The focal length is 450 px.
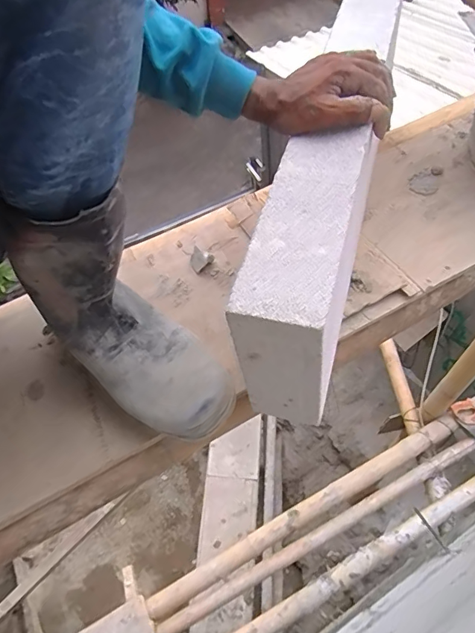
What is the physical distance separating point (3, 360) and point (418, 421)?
1976 millimetres

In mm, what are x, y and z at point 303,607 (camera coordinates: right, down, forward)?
(257, 1112, 1809)

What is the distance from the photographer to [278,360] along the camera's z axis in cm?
36.7

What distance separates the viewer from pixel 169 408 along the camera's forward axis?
0.439 meters

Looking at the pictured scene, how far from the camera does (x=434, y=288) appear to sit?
0.558 m

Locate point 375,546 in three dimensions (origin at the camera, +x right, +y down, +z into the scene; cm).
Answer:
(56.0, 92.0, 186.4)

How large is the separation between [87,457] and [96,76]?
371mm

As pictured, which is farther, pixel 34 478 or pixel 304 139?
pixel 34 478

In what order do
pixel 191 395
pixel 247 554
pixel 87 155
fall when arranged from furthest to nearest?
1. pixel 247 554
2. pixel 191 395
3. pixel 87 155

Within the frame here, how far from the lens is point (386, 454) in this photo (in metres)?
2.132

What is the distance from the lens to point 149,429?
471mm

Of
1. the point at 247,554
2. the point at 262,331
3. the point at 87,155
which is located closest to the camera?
the point at 87,155

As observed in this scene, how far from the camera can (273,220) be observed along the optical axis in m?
0.359

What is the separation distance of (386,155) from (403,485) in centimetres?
178.0

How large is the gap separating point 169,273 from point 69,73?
383 millimetres

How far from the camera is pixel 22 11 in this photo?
0.181 metres

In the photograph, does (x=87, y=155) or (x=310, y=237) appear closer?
(x=87, y=155)

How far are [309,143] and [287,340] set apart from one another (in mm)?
194

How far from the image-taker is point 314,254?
336 mm

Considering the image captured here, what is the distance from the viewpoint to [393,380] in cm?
222.9

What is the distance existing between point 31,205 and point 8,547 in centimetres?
35.9

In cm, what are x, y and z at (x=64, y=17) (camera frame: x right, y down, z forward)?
(-7.5, -12.9, 18.7)

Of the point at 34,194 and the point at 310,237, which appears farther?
the point at 310,237
